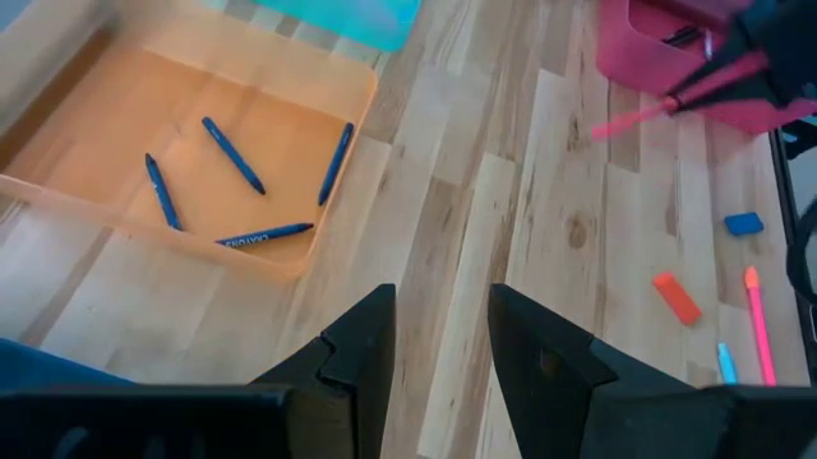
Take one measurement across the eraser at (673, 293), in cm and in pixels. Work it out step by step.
Physical size: about 5.3 cm
Edges: (660, 275), (695, 322)
Size in pixels = sqrt((695 - 660)^2 + (322 - 275)^2) = 59 px
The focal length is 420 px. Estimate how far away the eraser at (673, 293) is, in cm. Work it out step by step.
Distance = focal length * physical size / size in pixels = 420 * 5.3 / 59 = 37.7 cm
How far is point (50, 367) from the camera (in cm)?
26.9
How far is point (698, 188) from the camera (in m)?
0.464
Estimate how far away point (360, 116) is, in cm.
39.0
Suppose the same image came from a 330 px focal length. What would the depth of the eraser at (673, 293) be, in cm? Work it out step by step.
Distance = focal length * physical size / size in pixels = 330 * 5.3 / 59 = 29.6 cm
